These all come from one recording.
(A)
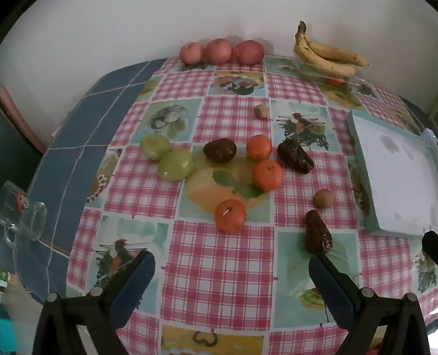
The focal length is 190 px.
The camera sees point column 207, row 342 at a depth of 14.1 centimeters.
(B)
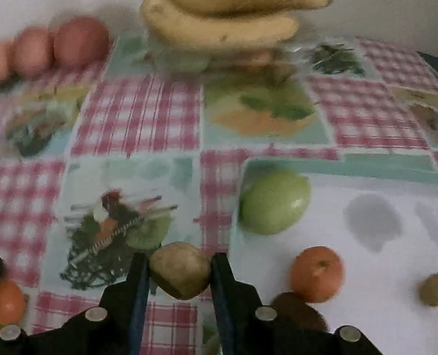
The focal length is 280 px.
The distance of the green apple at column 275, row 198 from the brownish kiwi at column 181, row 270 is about 8.8 centimeters.
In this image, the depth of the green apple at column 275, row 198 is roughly 17.7 centimeters.
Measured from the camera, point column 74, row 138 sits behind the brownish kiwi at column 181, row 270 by 14.6 centimeters.
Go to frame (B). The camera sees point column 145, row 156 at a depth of 23.9 centimeters.
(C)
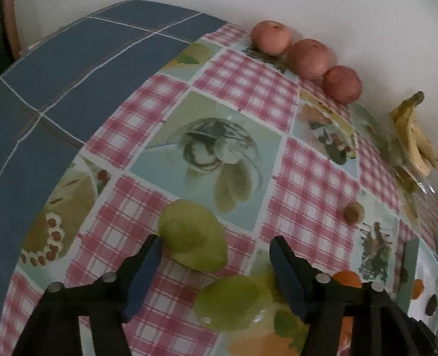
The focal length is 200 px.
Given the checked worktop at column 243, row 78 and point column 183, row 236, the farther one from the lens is the checked worktop at column 243, row 78.
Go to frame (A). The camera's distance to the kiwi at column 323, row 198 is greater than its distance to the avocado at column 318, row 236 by 2.9 centimeters.
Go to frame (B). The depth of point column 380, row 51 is 36.5 centimeters.
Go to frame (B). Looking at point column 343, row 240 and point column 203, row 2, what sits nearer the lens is point column 343, row 240.
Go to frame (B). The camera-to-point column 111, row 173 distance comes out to 23.1 centimeters.
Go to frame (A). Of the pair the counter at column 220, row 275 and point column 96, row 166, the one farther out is point column 96, row 166.
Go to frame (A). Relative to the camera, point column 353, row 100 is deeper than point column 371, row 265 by 17.1 centimeters.
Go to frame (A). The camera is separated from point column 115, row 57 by 49.9 centimeters.
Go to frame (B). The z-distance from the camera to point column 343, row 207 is 21.1 centimeters.
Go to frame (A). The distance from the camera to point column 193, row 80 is 39.0 centimeters.
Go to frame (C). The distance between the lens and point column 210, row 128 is 19.3 centimeters.
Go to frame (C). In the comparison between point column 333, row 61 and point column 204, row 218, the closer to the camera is point column 204, row 218.
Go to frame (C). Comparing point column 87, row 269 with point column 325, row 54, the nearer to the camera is point column 87, row 269.
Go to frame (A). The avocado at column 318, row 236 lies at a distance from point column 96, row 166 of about 36.6 centimeters.
